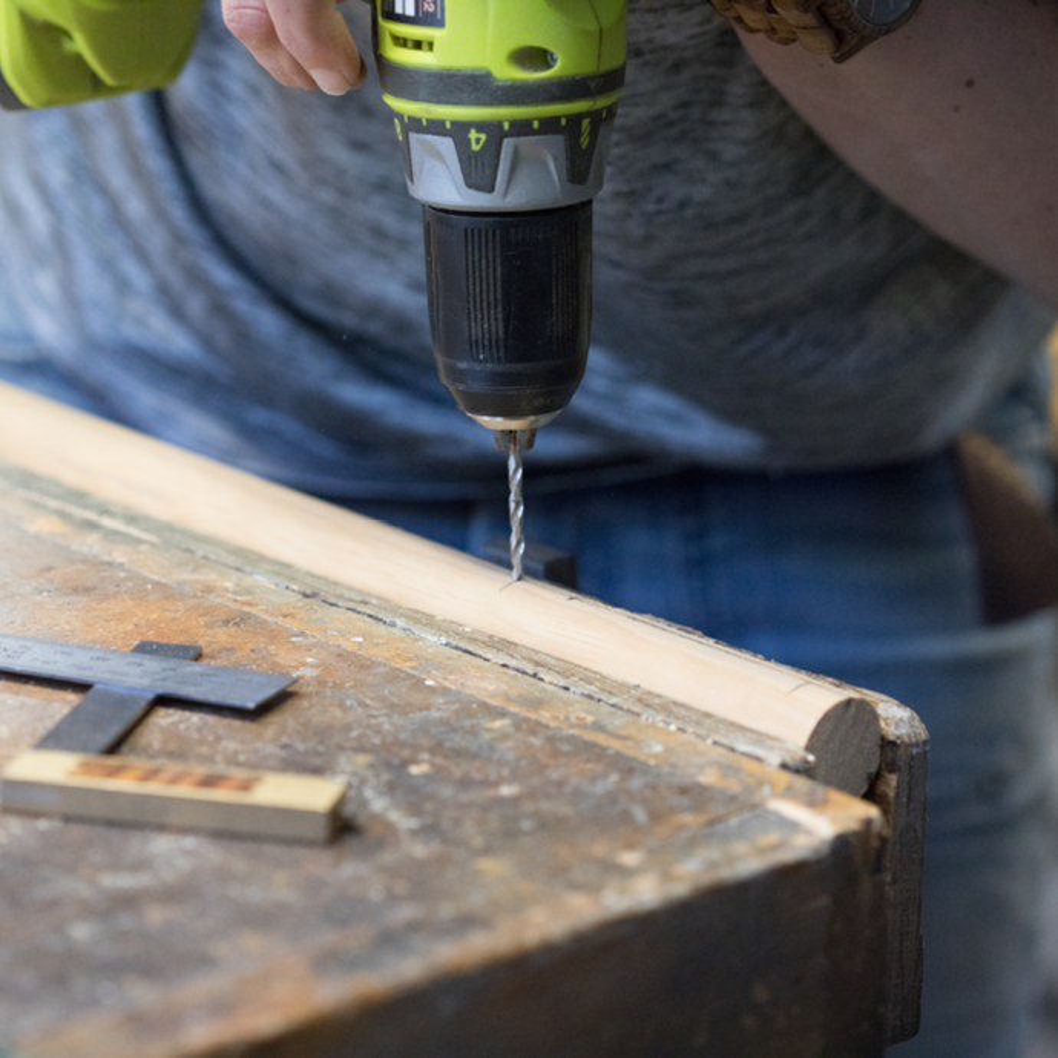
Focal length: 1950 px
the drill bit located at (514, 491) grip opening:
0.3 centimetres
the drill chuck located at (511, 310) breadth:
3.9 centimetres
the drill chuck located at (511, 310) to the drill bit located at (514, 491) straight line:
6.8 centimetres
depth to the drill chuck located at (511, 310):
47.1 centimetres
